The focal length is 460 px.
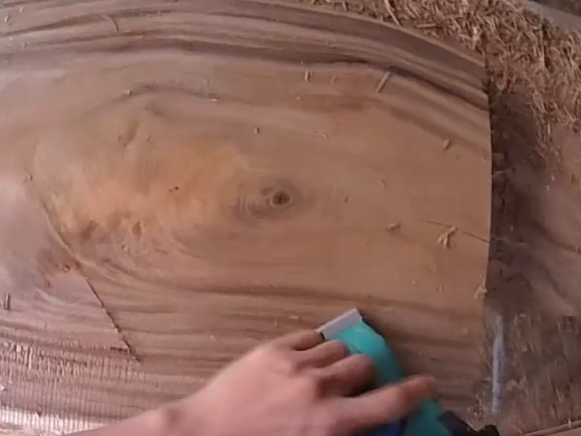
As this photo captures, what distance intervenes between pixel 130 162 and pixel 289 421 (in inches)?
9.90

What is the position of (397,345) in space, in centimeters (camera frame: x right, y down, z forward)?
(9.7, 10.9, 38.5)

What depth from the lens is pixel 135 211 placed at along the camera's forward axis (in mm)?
367

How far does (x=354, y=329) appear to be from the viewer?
0.358 m

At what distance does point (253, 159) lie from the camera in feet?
1.289

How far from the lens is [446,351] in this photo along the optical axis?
0.392m

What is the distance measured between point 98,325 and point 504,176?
0.456 meters

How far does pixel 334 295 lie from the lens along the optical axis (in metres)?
0.383

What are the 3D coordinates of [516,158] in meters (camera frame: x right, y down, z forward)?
(0.271, -0.081, 0.498)

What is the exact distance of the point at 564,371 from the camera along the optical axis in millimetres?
1463

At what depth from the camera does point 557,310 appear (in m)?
0.482

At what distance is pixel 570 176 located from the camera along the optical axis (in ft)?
1.683

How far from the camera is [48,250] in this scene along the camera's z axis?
13.63 inches

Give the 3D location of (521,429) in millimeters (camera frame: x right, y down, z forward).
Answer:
(882, 722, 1394)

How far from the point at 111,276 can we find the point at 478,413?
1.393 meters
